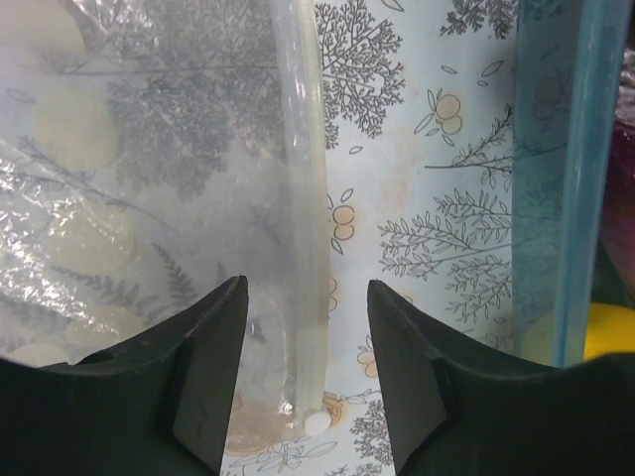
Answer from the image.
Q1. Is the spot at (248, 455) farther from the camera than the spot at (302, 213), or is it the other way around?
A1. The spot at (248, 455).

Q2. Determine the distance from the spot at (233, 283) to the spot at (302, 213).
A2. About 46 mm.

Q3. How much is the distance from the spot at (41, 177) to the spot at (581, 140)?
A3. About 175 mm.

Q4. depth check: the spot at (355, 317) vs the spot at (303, 191), which is farther
A4. The spot at (355, 317).

Q5. Say how far the spot at (248, 455) is from the spot at (303, 191).
A5. About 161 mm.

Q6. What distance is the spot at (581, 140) from the camera at?
A6. About 86 mm.

